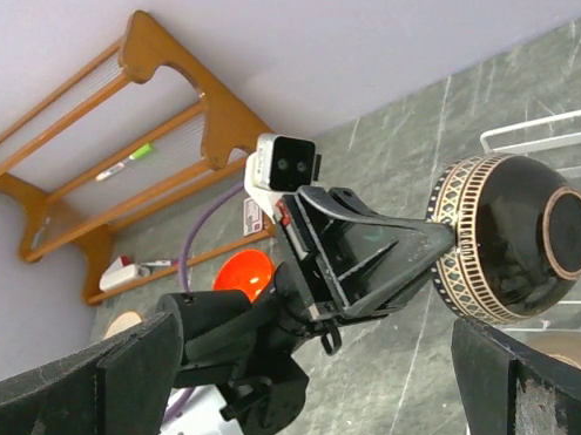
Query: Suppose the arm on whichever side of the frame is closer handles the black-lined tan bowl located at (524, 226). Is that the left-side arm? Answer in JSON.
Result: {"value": "no"}
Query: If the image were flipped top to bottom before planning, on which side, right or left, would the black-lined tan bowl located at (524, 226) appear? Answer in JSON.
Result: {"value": "right"}
